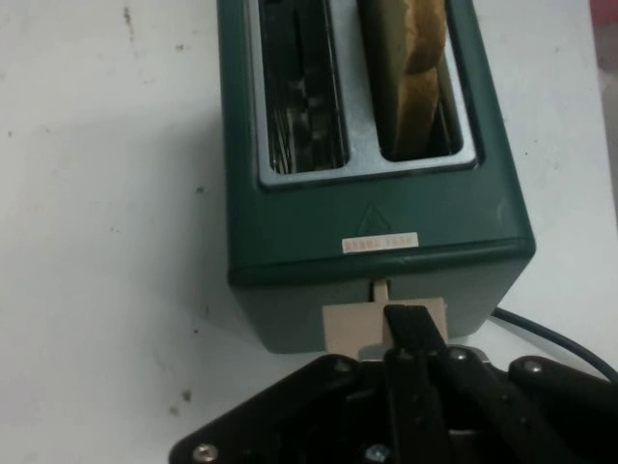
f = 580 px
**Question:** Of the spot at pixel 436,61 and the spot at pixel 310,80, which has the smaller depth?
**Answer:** The spot at pixel 436,61

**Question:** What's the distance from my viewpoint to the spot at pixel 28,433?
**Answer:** 37.9cm

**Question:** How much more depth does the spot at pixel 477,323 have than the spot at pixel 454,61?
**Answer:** 7.0cm

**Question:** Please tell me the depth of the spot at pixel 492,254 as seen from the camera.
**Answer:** 23.7cm

